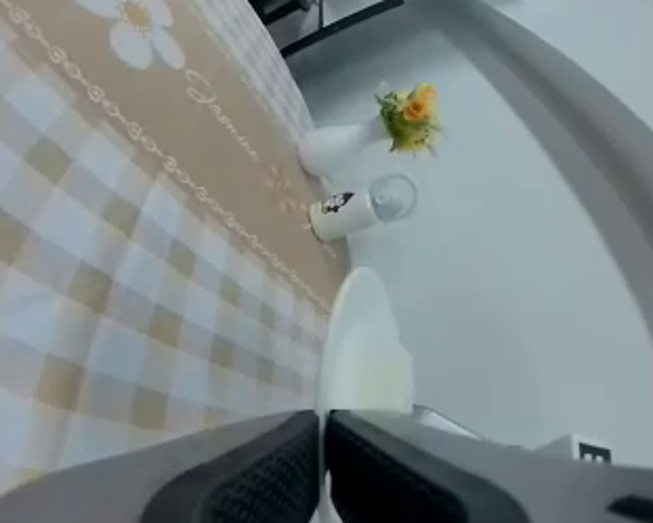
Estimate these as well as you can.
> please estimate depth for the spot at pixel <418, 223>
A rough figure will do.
0.79 metres
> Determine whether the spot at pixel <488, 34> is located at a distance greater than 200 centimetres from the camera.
no
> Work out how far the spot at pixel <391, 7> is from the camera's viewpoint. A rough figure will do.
0.94 metres
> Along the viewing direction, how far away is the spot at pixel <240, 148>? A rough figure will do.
0.45 metres
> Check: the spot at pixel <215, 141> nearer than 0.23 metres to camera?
no
